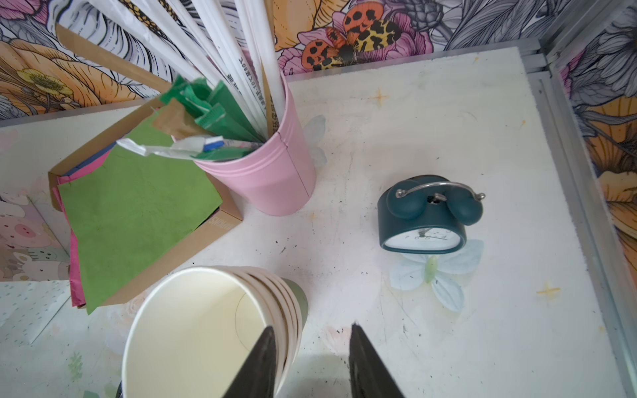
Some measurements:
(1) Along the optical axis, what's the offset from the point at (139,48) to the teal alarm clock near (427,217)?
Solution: -140 mm
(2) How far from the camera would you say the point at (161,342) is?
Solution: 138 mm
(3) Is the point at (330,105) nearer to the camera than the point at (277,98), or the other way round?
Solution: the point at (277,98)
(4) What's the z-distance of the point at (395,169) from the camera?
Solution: 308 mm
